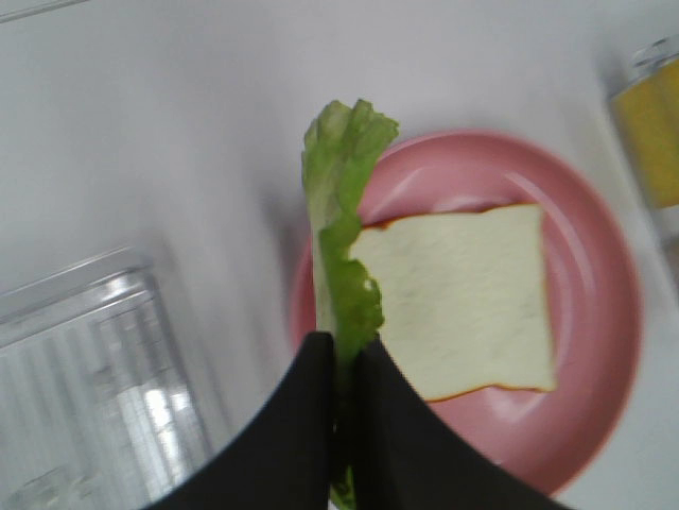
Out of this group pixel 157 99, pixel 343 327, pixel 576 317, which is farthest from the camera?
pixel 576 317

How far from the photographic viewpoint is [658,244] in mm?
357

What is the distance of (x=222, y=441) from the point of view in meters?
0.281

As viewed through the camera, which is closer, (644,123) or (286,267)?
(286,267)

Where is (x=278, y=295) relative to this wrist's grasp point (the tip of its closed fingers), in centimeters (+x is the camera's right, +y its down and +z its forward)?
(-3.4, 0.5, 17.9)

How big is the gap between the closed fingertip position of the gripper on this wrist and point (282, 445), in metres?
0.048

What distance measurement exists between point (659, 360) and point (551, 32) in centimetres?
23.0

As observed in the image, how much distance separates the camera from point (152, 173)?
0.296 meters

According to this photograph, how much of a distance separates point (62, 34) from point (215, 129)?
0.099 metres

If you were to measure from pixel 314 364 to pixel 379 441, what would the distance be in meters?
0.026

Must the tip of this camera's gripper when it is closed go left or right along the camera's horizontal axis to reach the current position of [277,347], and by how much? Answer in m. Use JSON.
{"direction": "left", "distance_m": 0.034}

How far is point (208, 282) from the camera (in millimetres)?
293

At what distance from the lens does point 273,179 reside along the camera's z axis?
309mm

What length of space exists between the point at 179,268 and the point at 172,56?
124 mm

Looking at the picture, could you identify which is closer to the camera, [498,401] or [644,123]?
[498,401]

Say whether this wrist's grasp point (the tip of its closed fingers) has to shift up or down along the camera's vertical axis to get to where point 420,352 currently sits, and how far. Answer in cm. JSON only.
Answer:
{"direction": "down", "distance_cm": 3.4}

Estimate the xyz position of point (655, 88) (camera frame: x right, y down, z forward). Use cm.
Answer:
(19.0, -8.6, 31.7)

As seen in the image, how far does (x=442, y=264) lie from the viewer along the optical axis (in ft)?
0.961

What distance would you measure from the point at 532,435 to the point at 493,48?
0.245m

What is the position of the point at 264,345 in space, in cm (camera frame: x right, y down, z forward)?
(-4.1, 6.4, 29.4)

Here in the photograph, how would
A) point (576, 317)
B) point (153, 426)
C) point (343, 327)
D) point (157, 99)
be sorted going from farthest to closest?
1. point (576, 317)
2. point (157, 99)
3. point (153, 426)
4. point (343, 327)

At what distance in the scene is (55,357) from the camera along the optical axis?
0.271m

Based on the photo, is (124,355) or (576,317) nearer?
(124,355)

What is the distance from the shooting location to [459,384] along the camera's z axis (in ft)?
0.948

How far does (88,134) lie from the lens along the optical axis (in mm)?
292

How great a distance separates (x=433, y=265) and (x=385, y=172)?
60mm

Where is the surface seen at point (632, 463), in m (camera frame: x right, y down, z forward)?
(0.186, 0.146, 0.332)
